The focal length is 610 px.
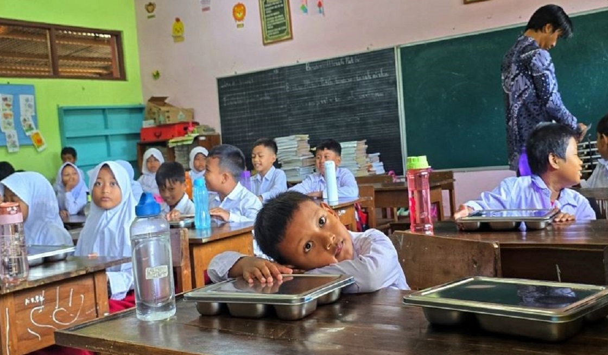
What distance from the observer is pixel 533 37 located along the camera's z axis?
3367mm

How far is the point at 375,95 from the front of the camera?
5.64 metres

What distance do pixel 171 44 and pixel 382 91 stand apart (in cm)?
284

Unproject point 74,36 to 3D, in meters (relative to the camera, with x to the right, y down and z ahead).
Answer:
(-2.58, -1.58, 6.84)

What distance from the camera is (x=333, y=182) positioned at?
4.05 m

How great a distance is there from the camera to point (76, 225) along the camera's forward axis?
15.3 ft

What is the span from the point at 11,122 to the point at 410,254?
18.3ft

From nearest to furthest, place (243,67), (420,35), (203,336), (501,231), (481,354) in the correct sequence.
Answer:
(481,354) < (203,336) < (501,231) < (420,35) < (243,67)

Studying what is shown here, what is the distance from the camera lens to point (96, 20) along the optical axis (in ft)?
23.0

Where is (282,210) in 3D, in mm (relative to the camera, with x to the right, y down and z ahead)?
(-49, 74, 1375)

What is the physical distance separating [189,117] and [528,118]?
14.3 feet

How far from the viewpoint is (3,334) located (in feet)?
6.20

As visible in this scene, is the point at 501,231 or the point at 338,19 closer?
the point at 501,231

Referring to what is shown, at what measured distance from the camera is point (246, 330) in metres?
1.04

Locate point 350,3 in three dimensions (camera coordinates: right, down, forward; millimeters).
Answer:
(443, -1637, 5714)

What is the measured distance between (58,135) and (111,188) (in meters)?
4.11

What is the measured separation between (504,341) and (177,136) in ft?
20.1

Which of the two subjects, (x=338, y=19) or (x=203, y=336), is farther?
(x=338, y=19)

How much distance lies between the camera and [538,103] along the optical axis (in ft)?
11.0

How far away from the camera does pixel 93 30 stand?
7.03 m

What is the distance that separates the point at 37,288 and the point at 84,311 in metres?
0.21

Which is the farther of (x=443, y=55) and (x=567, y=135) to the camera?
(x=443, y=55)

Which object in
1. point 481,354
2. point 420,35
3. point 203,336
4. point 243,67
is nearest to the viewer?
point 481,354
